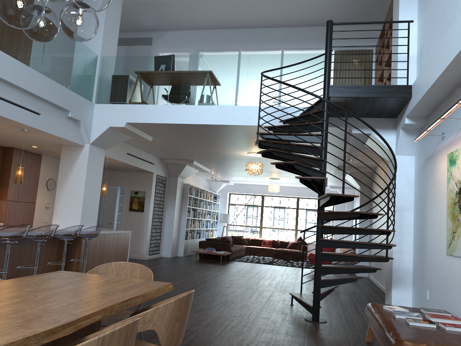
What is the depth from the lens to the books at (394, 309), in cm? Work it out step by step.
Edge pixels: (383, 308), (406, 309)
Real size across the line of sight ~ 24.8 cm
Apparent size = sqrt((406 - 383)**2 + (309 - 308)**2) = 23 px
Focal length ~ 400 px
Depth = focal length * real size / apparent size = 400 * 24.8 / 23 = 431.3 cm
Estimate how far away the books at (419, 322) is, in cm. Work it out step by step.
Edge pixels: (405, 321), (436, 324)
Real size across the line of sight ~ 27.9 cm
Apparent size = sqrt((436 - 405)**2 + (324 - 321)**2) = 31 px
Depth = focal length * real size / apparent size = 400 * 27.9 / 31 = 360.0 cm
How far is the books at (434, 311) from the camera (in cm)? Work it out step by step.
Edge pixels: (420, 310), (452, 314)
Real size across the line of sight ~ 34.0 cm
Apparent size = sqrt((452 - 420)**2 + (314 - 310)**2) = 32 px
Depth = focal length * real size / apparent size = 400 * 34.0 / 32 = 425.0 cm
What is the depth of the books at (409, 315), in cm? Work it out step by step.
Edge pixels: (392, 314), (422, 316)
Real size across the line of sight ~ 29.1 cm
Apparent size = sqrt((422 - 392)**2 + (316 - 314)**2) = 30 px
Depth = focal length * real size / apparent size = 400 * 29.1 / 30 = 388.0 cm
